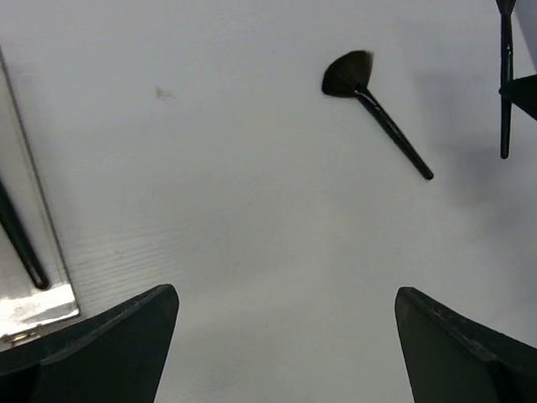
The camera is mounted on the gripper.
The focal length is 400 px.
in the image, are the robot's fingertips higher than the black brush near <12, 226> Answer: no
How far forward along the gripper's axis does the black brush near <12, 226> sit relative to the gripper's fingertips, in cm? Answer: 12.1
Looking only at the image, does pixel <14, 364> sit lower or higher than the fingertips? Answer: lower
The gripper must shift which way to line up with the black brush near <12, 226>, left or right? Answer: left
